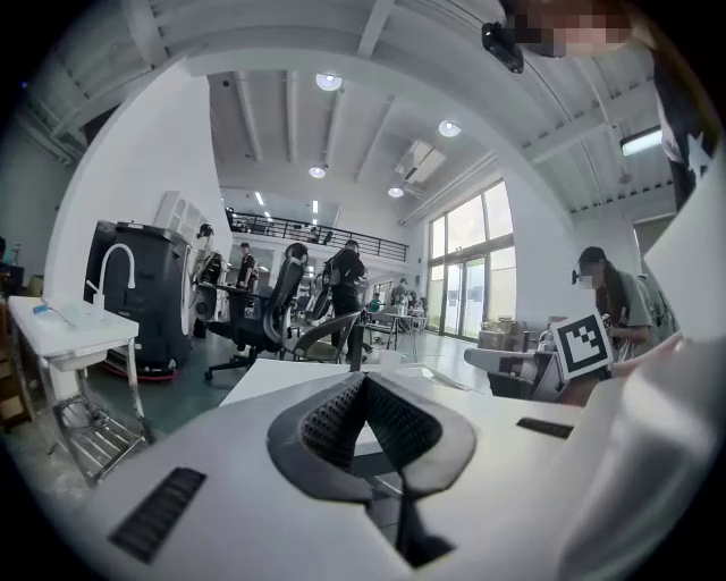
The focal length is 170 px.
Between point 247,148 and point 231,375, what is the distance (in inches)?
297.17

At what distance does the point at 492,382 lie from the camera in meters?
0.184

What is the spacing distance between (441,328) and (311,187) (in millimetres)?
7073

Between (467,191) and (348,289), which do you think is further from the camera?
(467,191)

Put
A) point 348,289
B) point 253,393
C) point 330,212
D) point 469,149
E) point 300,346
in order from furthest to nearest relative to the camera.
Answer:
point 330,212, point 469,149, point 348,289, point 300,346, point 253,393

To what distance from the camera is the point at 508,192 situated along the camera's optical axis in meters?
3.035

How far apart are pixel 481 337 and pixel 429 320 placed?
2.973 metres

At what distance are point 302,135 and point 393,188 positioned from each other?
12.263 feet

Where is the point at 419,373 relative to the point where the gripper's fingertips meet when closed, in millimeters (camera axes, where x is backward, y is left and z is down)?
(-517, -216, 279)

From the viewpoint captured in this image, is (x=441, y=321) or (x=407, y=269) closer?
(x=441, y=321)

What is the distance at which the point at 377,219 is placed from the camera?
22.631 feet

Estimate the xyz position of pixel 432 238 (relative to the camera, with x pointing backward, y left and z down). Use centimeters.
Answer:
(-625.4, -271.7, -201.0)

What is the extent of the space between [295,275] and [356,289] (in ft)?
2.929

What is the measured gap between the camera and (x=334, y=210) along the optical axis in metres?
6.708

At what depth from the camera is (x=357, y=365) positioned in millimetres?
583

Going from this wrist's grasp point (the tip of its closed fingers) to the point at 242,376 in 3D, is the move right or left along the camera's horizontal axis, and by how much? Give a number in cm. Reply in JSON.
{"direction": "left", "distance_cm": 100.6}

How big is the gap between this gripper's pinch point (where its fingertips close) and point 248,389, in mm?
429

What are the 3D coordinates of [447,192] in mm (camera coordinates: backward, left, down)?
(-4850, -2773, -3221)

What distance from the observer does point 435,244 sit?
20.014 ft

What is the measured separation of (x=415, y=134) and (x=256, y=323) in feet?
19.592

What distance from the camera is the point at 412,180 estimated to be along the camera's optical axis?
500.6 centimetres

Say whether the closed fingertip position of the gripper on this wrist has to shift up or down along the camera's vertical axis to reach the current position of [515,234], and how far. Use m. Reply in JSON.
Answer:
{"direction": "up", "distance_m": 1.289}

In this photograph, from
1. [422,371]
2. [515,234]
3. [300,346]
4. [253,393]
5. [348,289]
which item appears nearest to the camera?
[253,393]

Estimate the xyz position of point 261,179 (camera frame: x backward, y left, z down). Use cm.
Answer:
(-547.4, 395.7, -434.0)

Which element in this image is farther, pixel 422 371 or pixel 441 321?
pixel 441 321

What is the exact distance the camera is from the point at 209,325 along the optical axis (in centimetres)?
98.2

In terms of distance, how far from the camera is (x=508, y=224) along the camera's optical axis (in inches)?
130.97
